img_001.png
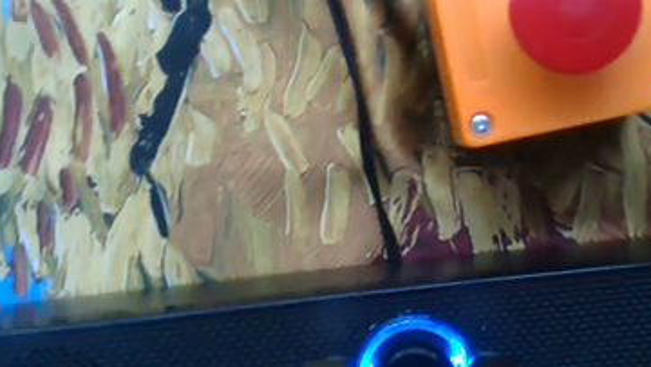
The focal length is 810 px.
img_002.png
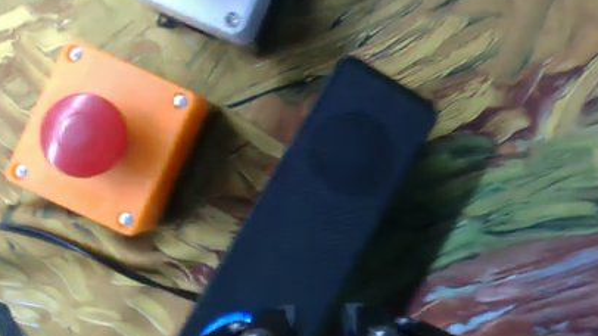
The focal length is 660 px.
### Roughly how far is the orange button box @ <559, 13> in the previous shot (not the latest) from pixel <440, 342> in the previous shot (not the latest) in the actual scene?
I get 4.3 inches.

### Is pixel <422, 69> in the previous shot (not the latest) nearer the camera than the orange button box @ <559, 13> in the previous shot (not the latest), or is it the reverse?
The nearer one is the orange button box @ <559, 13> in the previous shot (not the latest).

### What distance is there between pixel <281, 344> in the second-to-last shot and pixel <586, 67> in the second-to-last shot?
approx 5.0 inches

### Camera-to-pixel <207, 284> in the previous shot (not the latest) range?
Looks like 12.3 inches.

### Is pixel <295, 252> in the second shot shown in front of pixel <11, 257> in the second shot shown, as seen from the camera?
Yes

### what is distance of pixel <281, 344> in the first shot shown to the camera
The depth is 10.4 inches.

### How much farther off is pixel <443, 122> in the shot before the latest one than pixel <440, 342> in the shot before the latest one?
Pixel <443, 122> in the shot before the latest one is farther by 2.1 inches.

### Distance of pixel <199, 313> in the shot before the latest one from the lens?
It's 10.5 inches away.

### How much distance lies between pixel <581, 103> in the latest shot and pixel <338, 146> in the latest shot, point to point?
Looks like 5.9 inches.

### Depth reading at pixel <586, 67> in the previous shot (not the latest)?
About 9.1 inches.

